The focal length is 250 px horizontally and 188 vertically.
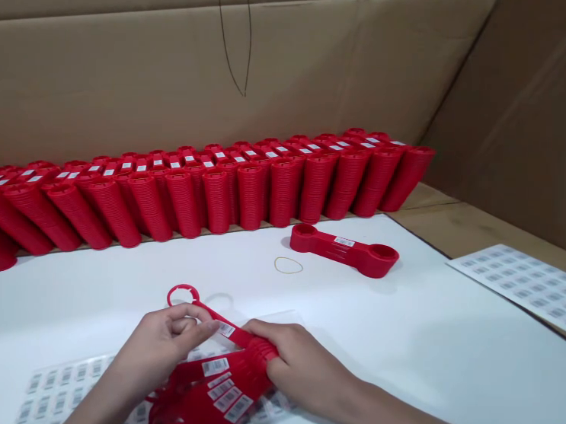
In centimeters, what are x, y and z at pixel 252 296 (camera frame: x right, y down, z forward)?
(-4.6, 16.1, 36.4)

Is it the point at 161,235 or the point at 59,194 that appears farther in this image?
the point at 161,235

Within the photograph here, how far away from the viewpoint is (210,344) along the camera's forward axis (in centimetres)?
29.5

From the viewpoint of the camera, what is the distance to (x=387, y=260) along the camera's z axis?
39.2cm

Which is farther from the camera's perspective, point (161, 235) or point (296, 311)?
point (161, 235)

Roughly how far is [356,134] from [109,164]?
1.644ft

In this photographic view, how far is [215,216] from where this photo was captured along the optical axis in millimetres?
444

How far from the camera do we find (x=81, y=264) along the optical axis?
1.223 ft

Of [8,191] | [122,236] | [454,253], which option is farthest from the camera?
[454,253]

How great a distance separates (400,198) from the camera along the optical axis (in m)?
0.54

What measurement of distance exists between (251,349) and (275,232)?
0.28m

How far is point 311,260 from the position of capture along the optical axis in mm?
439

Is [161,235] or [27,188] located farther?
[161,235]

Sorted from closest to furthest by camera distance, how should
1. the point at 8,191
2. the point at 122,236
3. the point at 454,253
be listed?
1. the point at 8,191
2. the point at 122,236
3. the point at 454,253

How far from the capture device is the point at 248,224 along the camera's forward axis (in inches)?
19.12

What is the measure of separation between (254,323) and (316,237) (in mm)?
201

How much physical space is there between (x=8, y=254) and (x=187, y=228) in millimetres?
335

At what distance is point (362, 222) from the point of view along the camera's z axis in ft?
1.78

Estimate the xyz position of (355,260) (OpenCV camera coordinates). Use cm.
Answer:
(10.3, 9.7, 41.9)

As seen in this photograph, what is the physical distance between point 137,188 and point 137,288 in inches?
8.43

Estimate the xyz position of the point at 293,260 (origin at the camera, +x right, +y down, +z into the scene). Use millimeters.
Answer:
(13, 107, 435)

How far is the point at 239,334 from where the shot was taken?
265mm

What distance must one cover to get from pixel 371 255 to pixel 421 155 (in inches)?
9.78
